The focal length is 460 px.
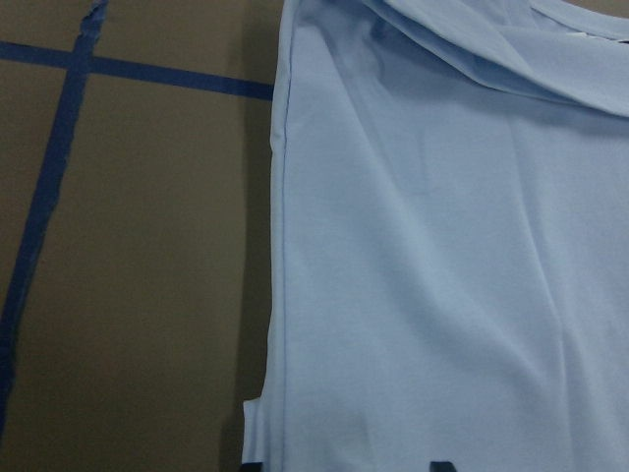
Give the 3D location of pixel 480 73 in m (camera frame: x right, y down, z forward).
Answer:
(0.097, -0.097, 0.268)

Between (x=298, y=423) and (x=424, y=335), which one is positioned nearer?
(x=298, y=423)

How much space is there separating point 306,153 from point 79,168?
0.343 ft

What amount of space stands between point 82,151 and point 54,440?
0.397 feet

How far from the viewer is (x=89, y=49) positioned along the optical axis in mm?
226

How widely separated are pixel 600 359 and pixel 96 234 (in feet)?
0.81

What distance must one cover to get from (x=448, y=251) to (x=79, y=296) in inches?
6.66

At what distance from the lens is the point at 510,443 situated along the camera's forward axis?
202 mm

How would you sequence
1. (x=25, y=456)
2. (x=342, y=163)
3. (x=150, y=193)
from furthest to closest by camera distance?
(x=342, y=163) → (x=150, y=193) → (x=25, y=456)

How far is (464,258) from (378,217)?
48mm

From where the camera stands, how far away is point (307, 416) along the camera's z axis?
0.18 m

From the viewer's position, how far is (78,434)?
0.17m

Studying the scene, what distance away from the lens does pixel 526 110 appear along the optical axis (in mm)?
274

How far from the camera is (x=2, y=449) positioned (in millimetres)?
163

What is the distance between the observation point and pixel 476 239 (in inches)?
9.24

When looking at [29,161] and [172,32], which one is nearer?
[29,161]

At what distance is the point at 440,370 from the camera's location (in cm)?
20.5

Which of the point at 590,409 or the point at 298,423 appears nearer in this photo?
the point at 298,423

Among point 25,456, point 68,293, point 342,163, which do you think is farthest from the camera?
point 342,163

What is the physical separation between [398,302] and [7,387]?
0.16 m

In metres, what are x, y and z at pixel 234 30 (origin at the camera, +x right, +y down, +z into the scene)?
(-0.044, -0.113, 0.249)

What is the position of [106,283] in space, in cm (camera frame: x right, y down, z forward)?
(-8.7, 1.9, 19.0)

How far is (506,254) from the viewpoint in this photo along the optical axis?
23.6 cm
